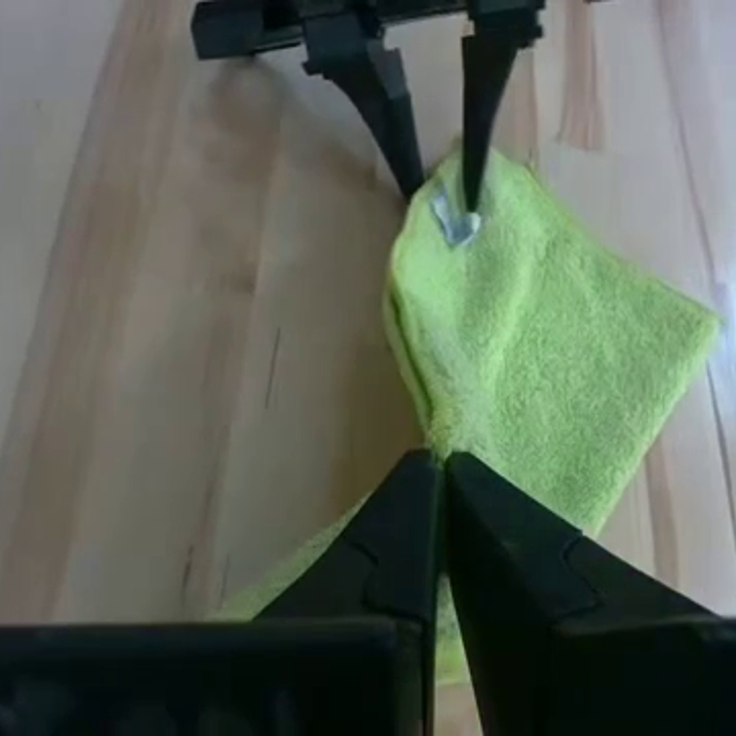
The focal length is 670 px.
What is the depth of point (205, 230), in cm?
26.7
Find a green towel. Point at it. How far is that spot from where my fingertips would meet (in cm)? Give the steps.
Where the fingertips would meet: at (454, 476), depth ≈ 10.9 cm
Green towel: at (550, 344), depth ≈ 29.9 cm
Ahead = object depth − fingertip depth = 29.9 − 10.9 = 19.0 cm
Right of the fingertips ≈ 6.2 cm
Down from the fingertips ≈ -2.7 cm
Distance = √(ahead² + right² + down²) = √(19.0² + 6.2² + (-2.7)²) = 20.2 cm
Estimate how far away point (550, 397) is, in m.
0.29
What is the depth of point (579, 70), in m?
0.39
